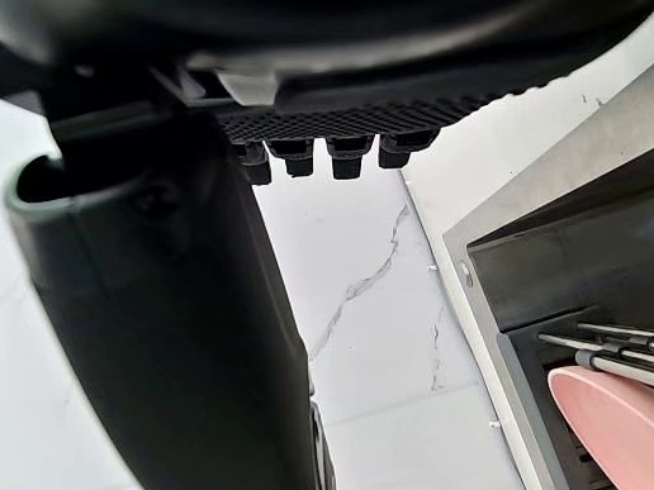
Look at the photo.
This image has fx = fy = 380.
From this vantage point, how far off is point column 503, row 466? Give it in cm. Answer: 47.7 cm
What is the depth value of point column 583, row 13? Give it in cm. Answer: 4.7 cm
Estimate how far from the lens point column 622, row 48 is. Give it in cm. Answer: 14.4 cm
